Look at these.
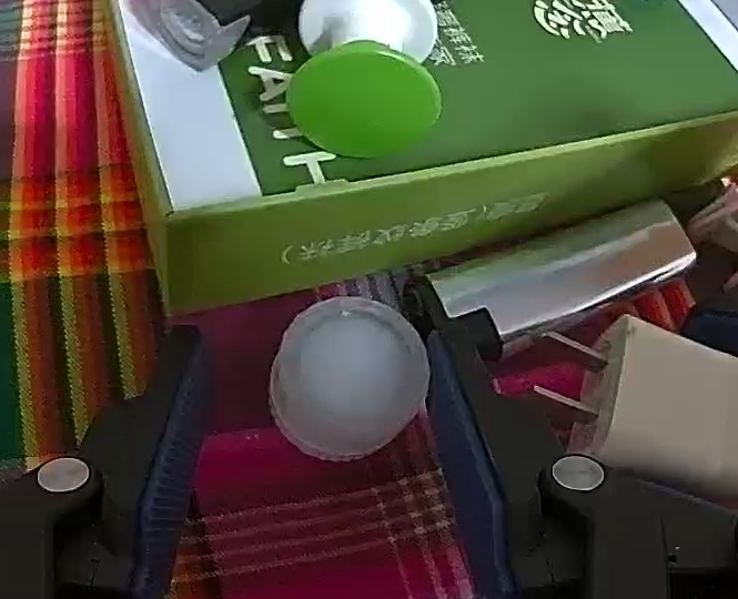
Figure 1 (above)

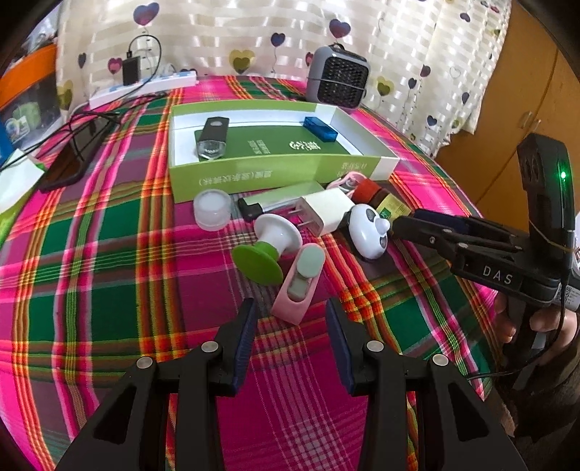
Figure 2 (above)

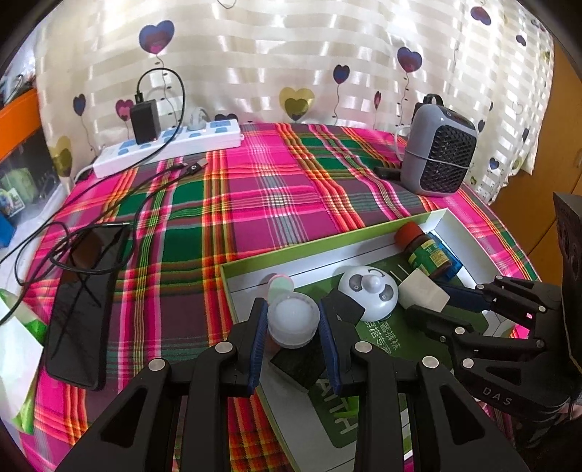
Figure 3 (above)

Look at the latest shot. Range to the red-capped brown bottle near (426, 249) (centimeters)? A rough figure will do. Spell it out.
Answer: seventeen centimetres
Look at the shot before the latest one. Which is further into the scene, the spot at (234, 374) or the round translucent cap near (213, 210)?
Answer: the round translucent cap near (213, 210)
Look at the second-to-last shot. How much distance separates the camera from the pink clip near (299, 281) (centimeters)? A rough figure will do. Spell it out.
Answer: twelve centimetres
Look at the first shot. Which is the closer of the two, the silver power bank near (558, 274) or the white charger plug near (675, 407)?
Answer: the white charger plug
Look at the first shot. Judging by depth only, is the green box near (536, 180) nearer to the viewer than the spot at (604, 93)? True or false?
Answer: true
